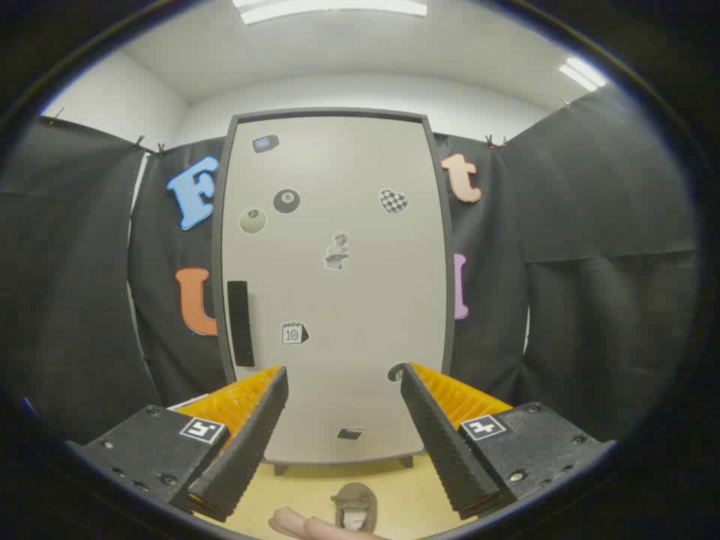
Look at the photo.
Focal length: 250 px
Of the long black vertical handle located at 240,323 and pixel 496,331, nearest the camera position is the long black vertical handle located at 240,323.
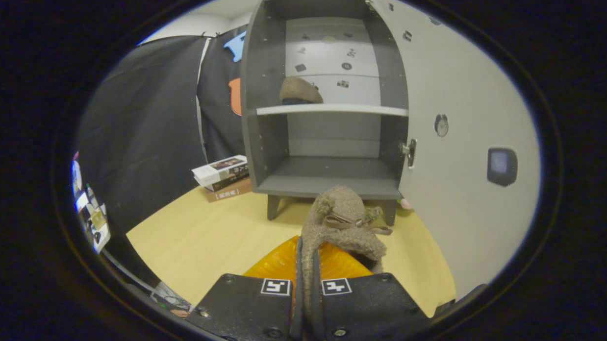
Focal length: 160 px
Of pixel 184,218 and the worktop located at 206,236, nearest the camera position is the worktop located at 206,236.
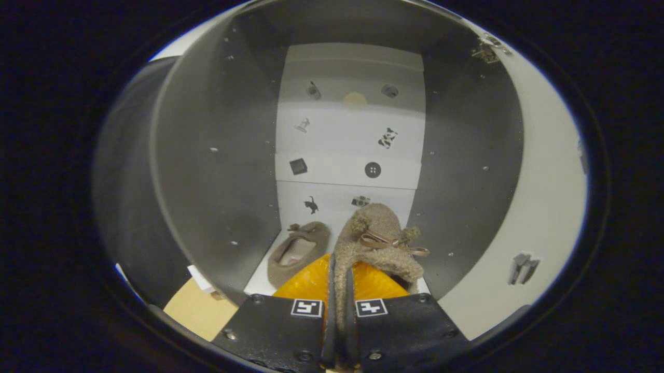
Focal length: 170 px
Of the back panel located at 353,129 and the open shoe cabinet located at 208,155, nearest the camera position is the open shoe cabinet.
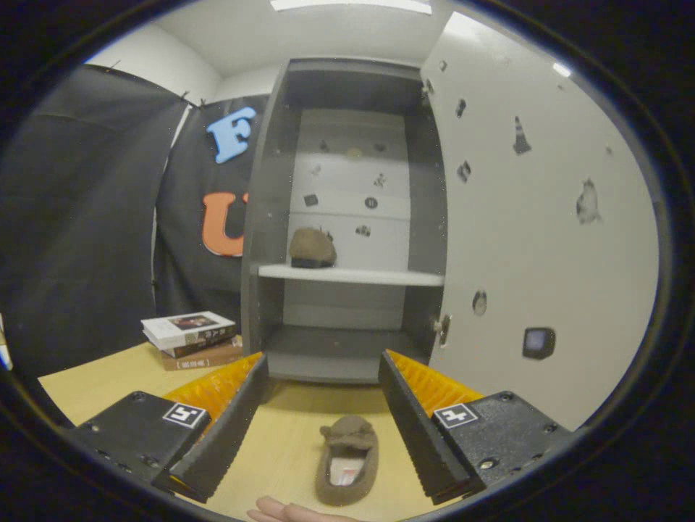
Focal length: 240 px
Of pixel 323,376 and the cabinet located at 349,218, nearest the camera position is pixel 323,376.
